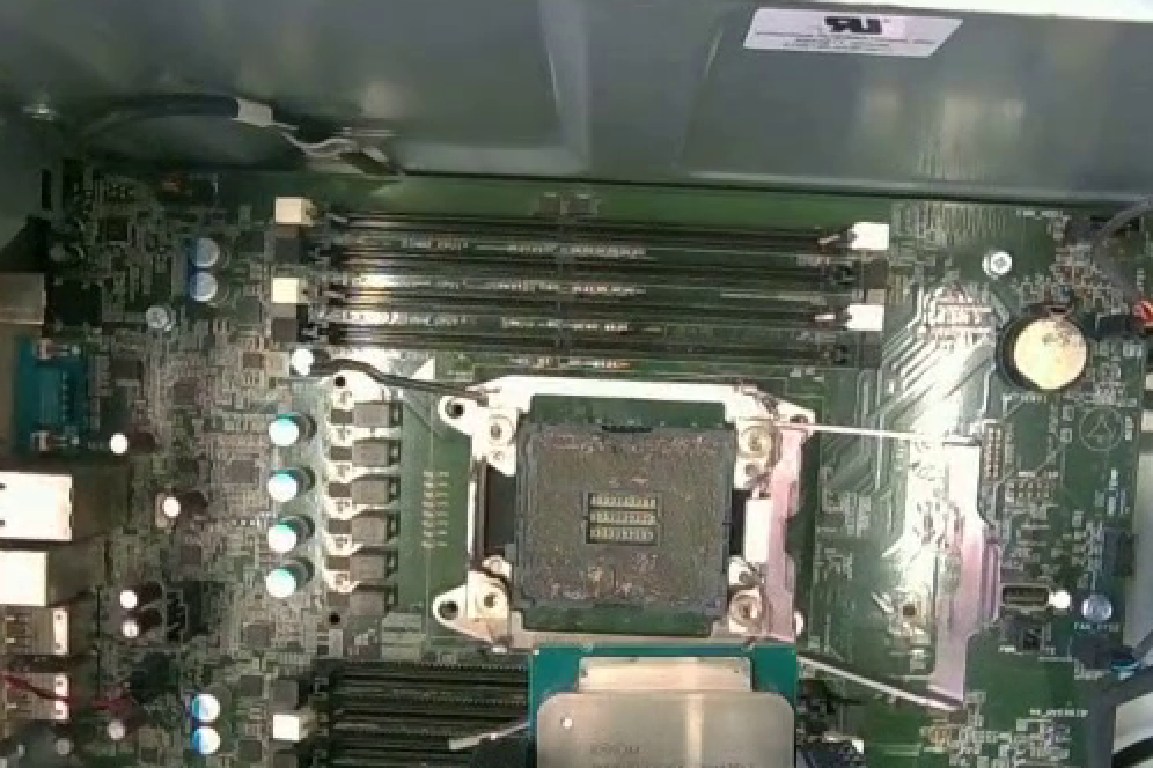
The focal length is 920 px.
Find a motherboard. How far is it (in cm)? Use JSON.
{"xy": [438, 431], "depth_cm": 25.2}
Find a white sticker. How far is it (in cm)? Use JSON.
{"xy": [779, 31], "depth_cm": 13.7}
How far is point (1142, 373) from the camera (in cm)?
25.3
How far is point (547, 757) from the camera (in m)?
0.145
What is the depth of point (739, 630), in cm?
25.0
